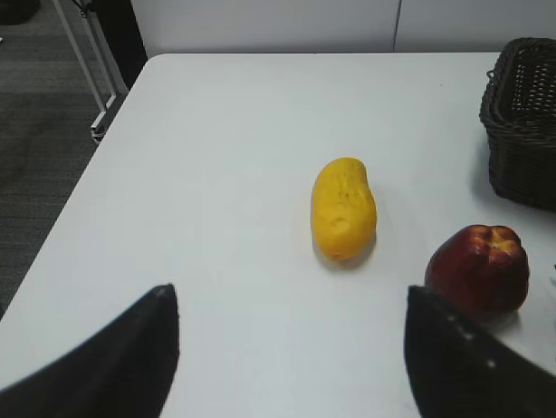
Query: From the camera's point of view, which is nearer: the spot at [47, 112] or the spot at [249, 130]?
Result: spot at [249, 130]
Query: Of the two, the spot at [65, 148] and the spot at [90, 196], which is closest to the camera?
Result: spot at [90, 196]
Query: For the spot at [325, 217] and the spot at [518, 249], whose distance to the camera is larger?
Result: spot at [325, 217]
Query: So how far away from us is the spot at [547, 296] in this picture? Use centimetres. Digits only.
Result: 39.3
